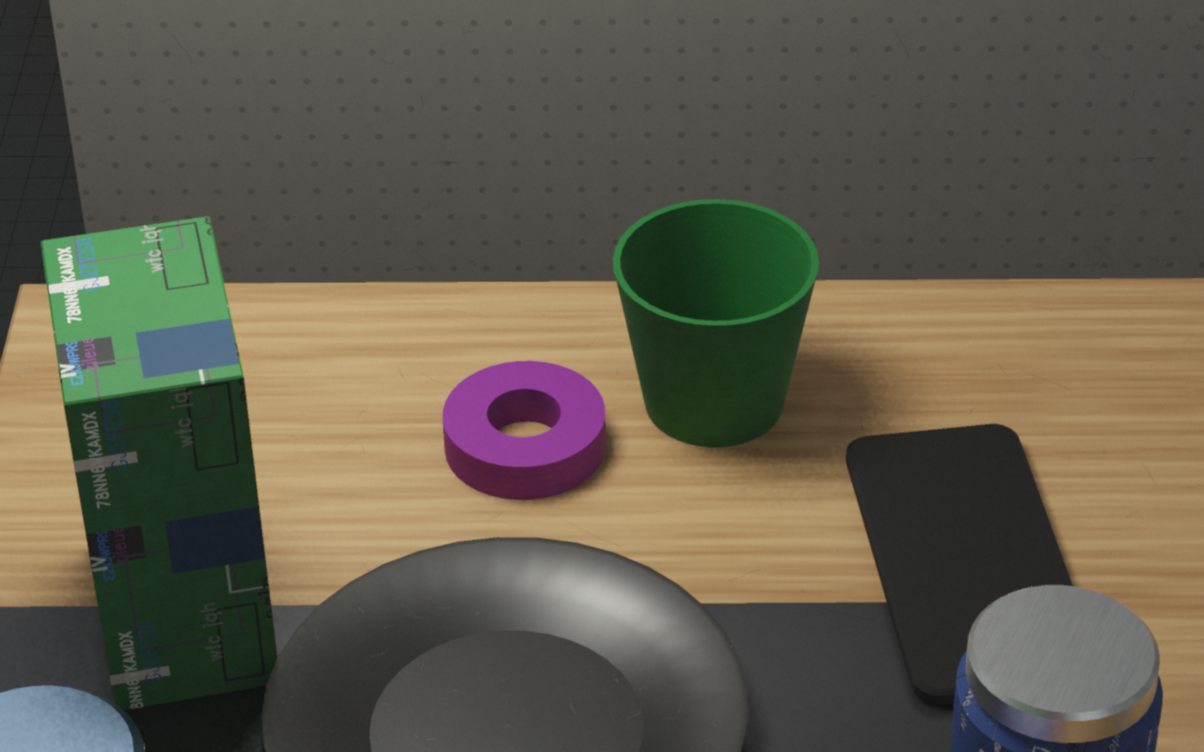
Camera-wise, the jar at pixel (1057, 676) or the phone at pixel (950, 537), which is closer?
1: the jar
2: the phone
1
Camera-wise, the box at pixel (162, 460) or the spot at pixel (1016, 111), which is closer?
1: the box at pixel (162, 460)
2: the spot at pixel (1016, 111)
1
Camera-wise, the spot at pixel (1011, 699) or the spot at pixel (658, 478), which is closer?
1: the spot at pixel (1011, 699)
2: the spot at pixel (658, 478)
1
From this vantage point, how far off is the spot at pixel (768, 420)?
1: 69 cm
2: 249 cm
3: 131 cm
3
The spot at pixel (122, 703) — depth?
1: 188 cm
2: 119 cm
2
